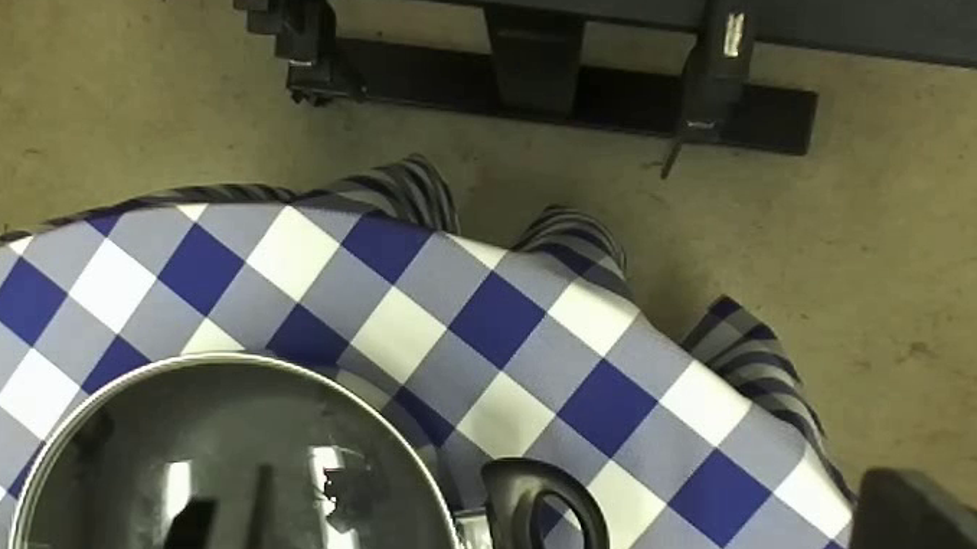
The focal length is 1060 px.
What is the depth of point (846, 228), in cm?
128.0
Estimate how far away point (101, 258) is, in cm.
66.6
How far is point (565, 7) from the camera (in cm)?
49.5
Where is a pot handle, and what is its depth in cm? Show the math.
Pixel: (522, 480)
Edge pixels: (492, 544), (605, 522)
Apparent span = √((605 − 492)² + (544 − 522)²) = 115 px
Actual span ≈ 5.6 cm
Distance from the camera = focal length × actual span / apparent span = 1060 × 5.6 / 115 = 51.6 cm
